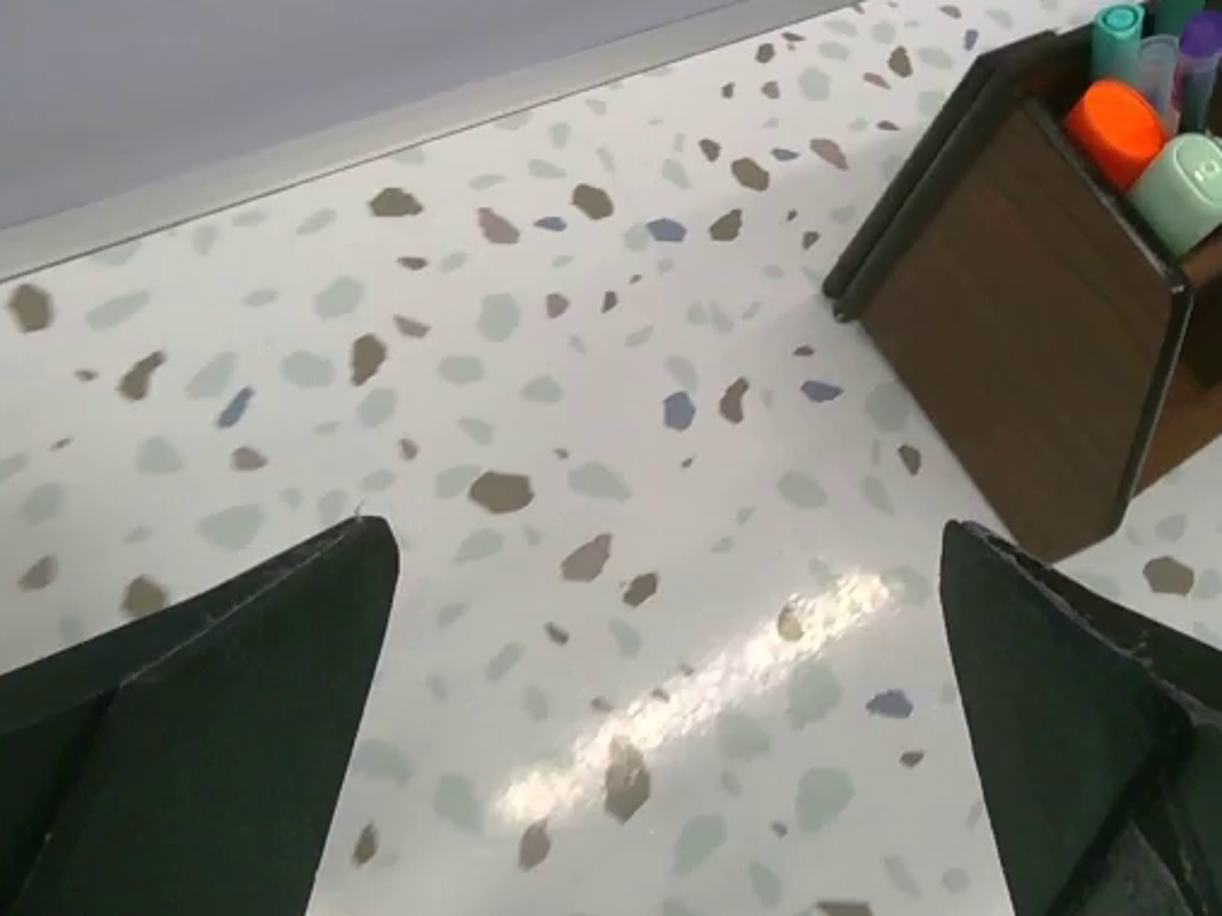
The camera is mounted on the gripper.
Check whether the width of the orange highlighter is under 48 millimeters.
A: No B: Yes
B: Yes
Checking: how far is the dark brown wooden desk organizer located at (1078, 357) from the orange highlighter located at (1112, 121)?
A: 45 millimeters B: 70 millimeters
B: 70 millimeters
